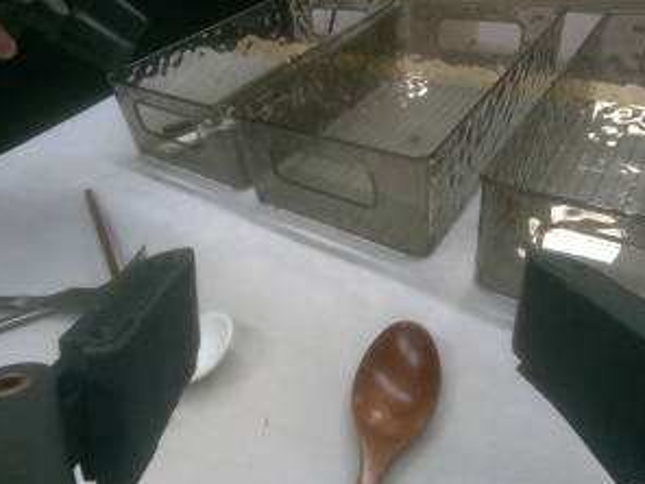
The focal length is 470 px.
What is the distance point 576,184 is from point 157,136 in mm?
339

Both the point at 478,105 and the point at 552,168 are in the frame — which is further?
the point at 552,168

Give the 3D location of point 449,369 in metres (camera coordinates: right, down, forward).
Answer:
(0.066, 0.066, 0.247)

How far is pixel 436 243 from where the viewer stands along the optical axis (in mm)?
309

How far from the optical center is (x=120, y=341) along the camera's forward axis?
0.06 m

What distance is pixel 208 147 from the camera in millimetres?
380

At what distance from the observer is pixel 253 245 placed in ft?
1.11

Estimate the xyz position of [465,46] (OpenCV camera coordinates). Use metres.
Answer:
(0.140, -0.192, 0.469)

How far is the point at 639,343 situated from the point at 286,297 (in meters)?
0.24

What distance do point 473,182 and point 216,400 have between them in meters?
0.22

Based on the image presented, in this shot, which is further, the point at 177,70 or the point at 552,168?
the point at 177,70

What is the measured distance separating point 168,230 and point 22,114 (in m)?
0.38

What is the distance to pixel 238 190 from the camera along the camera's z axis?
1.291ft

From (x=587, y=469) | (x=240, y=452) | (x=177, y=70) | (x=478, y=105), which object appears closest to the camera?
(x=587, y=469)

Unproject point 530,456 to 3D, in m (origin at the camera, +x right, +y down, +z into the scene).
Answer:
(0.092, 0.095, 0.209)

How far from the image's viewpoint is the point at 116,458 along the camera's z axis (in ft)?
0.22

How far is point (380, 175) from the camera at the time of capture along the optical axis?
11.00 inches

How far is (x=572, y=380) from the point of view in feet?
0.28

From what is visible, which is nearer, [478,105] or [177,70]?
[478,105]

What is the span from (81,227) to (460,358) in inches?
12.30

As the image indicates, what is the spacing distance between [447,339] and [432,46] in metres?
0.34

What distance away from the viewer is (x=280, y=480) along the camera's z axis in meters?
0.21

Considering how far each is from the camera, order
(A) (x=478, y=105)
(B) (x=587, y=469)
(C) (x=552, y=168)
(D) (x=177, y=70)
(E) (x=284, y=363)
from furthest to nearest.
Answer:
(D) (x=177, y=70), (C) (x=552, y=168), (A) (x=478, y=105), (E) (x=284, y=363), (B) (x=587, y=469)
